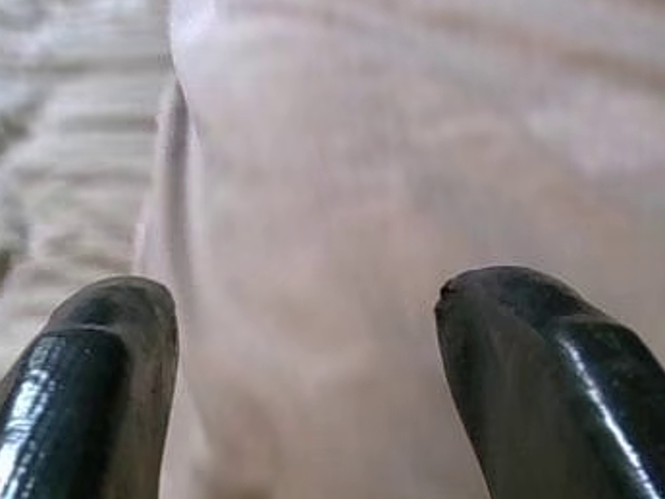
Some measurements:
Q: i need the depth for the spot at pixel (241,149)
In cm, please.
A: 22.4 centimeters.
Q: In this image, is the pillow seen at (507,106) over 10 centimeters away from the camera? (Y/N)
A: Y.
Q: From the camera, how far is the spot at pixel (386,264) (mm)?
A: 183 millimeters.
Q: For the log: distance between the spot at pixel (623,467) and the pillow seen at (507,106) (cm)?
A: 20.8 centimeters.
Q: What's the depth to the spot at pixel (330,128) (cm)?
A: 23.5 centimeters.
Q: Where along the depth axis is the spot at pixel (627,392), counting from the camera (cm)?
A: 6.6 centimeters.
